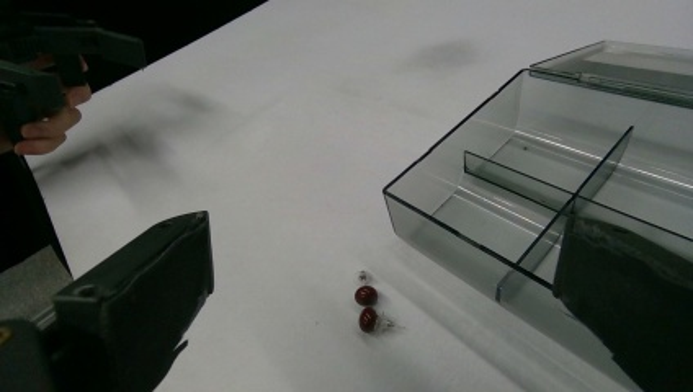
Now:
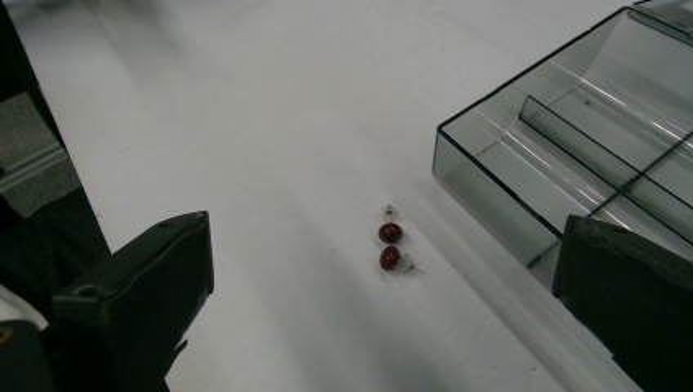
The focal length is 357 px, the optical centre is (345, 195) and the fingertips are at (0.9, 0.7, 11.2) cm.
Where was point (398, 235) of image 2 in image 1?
[374, 296]
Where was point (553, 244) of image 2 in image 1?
[508, 273]
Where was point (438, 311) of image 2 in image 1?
[423, 363]
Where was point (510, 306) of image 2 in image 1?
[493, 345]
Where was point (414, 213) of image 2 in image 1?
[387, 273]
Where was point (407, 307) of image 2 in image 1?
[392, 366]
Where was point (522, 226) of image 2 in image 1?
[487, 266]
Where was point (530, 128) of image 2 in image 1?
[479, 179]
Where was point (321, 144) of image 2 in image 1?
[296, 228]
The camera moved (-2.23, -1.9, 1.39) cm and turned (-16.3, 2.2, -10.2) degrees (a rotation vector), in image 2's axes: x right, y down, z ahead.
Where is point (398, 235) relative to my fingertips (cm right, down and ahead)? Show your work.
In image 1: (374, 296)
Lens distortion: small
Without the rotation = (374, 296) rotated by (16.3, -2.2, 10.2) degrees = (351, 194)
Disparity in x = 351 - 398 = -47 px
Pixels from centre = 351 - 345 = 6 px
Depth = (focal length * move right - pixels from centre * move ahead) / disparity = (357 * (-2.23) - 6 * 1.39) / (-47) = (-796.11 - 8.34) / (-47) = -804.45 / (-47) = 17.1 cm
Right of the camera = (x - centre x) * depth / focal length = (398 - 345) * 17.1 / 357 = 2.5 cm
Down from the camera = (y - centre y) * depth / focal length = (235 - 195) * 17.1 / 357 = 1.9 cm
Offset = (right, down, depth) - fingertips = (2.5, 1.9, 17.1) - (0.9, 0.7, 11.2) = (1.6, 1.2, 5.9) cm
Would the fingertips close on that exact spot? no
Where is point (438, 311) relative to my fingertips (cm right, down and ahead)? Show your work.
In image 1: (423, 363)
Lens distortion: small
Without the rotation = (423, 363) rotated by (16.3, -2.2, 10.2) degrees = (383, 259)
Disparity in x = 383 - 438 = -55 px
Pixels from centre = 383 - 345 = 38 px
Depth = (focal length * move right - pixels from centre * move ahead) / disparity = (357 * (-2.23) - 38 * 1.39) / (-55) = (-796.11 - 52.82) / (-55) = -848.93 / (-55) = 15.4 cm
Right of the camera = (x - centre x) * depth / focal length = (438 - 345) * 15.4 / 357 = 4.0 cm
Down from the camera = (y - centre y) * depth / focal length = (311 - 195) * 15.4 / 357 = 5.0 cm
Offset = (right, down, depth) - fingertips = (4.0, 5.0, 15.4) - (0.9, 0.7, 11.2) = (3.1, 4.3, 4.2) cm
Would the fingertips close on that exact spot? no
